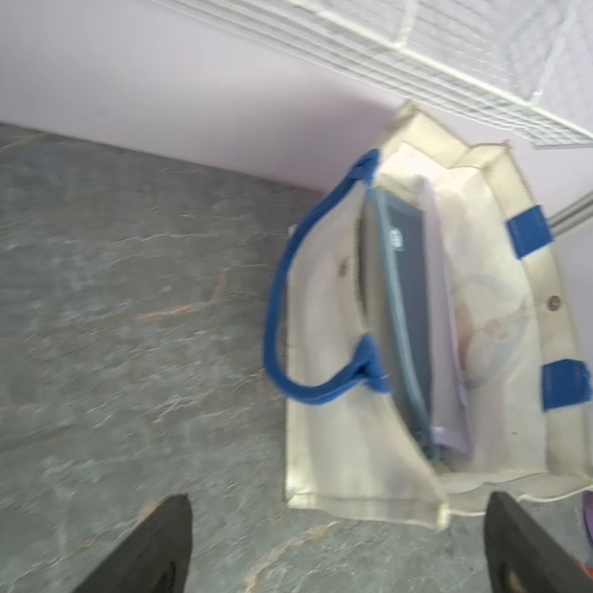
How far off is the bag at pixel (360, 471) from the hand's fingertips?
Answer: 19.3 cm
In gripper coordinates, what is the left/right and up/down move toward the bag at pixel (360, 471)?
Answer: right by 2.3 cm, down by 14.0 cm
